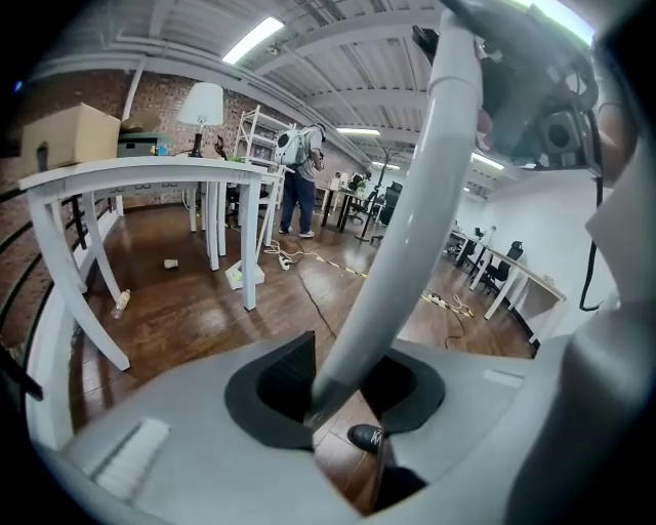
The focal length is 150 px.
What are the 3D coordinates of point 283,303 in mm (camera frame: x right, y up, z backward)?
(-299, -313, -948)

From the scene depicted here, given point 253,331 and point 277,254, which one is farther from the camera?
point 277,254

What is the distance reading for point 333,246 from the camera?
2.161m

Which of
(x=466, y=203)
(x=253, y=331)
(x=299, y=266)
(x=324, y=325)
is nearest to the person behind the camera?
(x=253, y=331)

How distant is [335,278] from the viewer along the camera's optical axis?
1.399m

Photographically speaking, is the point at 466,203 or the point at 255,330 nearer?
the point at 255,330

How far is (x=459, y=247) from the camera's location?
13.261 feet

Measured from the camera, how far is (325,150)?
14.825 feet

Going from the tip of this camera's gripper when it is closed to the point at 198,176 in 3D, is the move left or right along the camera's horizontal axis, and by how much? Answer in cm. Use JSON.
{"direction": "left", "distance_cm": 41.9}

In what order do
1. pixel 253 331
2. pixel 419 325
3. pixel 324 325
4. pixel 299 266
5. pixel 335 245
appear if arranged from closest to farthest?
pixel 253 331
pixel 324 325
pixel 419 325
pixel 299 266
pixel 335 245

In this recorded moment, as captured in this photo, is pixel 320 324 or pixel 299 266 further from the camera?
pixel 299 266

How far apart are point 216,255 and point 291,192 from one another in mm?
1389

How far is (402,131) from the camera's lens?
133.56 inches

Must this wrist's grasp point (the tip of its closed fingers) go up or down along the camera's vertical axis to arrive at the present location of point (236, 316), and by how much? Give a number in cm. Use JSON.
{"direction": "down", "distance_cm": 28.8}

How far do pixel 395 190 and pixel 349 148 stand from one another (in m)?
3.471

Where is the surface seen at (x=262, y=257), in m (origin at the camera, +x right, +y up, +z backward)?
(-0.627, -0.031, -1.380)

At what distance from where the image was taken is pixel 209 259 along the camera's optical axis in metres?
1.107

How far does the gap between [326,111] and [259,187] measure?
4619 millimetres

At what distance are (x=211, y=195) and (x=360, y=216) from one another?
479.0cm

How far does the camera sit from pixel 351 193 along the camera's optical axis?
8.919 ft

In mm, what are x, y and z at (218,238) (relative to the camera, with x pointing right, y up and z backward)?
(-945, 137, -1149)

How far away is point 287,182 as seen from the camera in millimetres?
1978

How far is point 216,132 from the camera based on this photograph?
2012mm

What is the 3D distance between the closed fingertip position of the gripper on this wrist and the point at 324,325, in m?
0.847

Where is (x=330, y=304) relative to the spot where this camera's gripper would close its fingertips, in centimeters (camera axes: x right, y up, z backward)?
(-0.3, -29.8, -95.4)

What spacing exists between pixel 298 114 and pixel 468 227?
6.665m

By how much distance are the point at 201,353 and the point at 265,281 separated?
2.125ft
